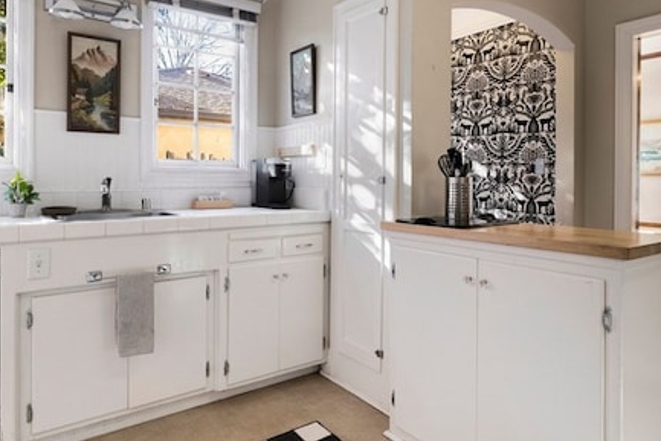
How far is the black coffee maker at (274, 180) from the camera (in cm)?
318.0
